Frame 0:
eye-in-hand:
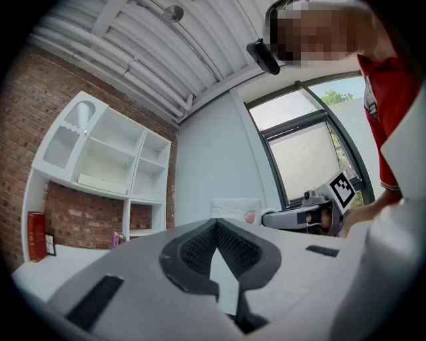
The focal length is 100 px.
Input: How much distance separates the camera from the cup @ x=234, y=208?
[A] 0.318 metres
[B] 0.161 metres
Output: B
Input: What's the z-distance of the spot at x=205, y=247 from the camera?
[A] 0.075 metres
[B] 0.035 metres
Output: A
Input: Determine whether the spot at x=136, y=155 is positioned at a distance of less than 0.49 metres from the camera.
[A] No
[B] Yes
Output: A
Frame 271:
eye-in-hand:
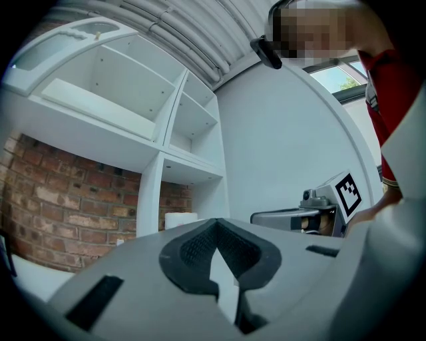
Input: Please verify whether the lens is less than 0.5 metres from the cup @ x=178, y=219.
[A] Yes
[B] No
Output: A
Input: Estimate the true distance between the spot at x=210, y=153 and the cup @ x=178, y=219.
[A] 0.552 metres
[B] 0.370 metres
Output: B
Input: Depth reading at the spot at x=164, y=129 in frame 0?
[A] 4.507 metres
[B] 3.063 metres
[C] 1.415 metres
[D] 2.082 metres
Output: C
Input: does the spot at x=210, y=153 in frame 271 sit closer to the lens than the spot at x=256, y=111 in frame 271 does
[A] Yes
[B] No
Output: A
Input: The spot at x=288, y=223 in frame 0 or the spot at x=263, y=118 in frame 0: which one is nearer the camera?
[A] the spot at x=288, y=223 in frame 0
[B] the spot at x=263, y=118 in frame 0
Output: A
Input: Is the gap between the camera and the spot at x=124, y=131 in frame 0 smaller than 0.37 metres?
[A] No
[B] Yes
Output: A
